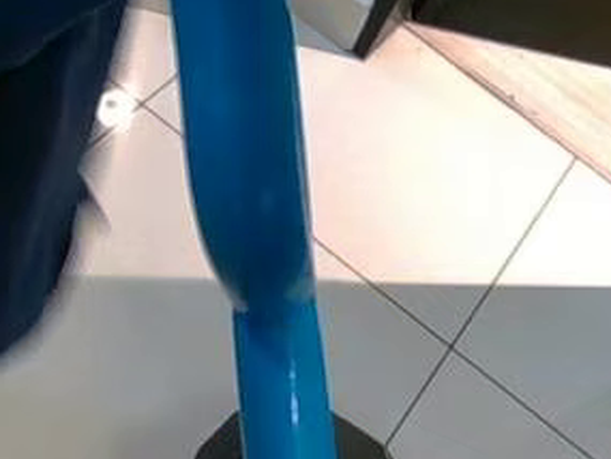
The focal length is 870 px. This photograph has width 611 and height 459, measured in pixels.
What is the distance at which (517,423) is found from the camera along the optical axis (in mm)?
1090

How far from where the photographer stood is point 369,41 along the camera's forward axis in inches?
52.69

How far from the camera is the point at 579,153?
4.559ft

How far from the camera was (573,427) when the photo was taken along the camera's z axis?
1.113 metres

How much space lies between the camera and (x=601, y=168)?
4.547ft

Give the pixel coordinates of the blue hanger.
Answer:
[266, 367]

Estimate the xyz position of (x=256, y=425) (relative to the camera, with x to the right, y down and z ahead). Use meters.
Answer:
(-0.004, 0.015, 0.064)

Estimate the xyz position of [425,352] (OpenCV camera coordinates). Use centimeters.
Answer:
(15.0, 15.5, 111.0)

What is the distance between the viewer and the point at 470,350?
1.132 meters

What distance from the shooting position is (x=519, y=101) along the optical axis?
141.3cm

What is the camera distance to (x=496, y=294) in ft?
3.916
